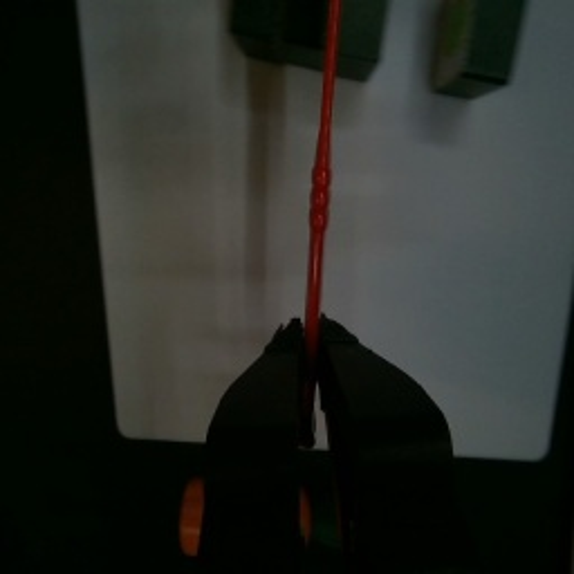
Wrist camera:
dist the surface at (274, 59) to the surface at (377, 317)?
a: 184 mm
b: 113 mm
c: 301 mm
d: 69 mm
b
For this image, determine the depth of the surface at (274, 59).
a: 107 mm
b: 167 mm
b
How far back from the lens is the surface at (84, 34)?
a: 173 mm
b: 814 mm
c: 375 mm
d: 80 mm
a
